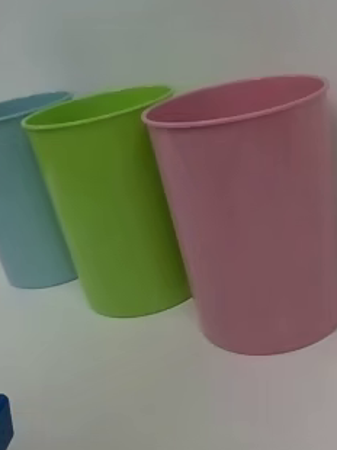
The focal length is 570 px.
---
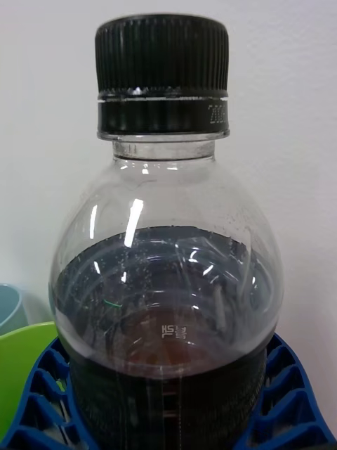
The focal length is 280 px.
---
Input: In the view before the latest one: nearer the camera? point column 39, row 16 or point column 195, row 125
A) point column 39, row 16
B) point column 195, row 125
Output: B
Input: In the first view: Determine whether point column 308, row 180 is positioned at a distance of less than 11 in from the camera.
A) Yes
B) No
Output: B
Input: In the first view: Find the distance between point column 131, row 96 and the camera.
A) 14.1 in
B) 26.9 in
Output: B
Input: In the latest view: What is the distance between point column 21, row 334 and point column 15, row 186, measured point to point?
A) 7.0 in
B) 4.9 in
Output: A
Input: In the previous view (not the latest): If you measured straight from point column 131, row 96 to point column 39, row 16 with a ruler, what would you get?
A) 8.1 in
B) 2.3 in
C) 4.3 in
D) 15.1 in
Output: A
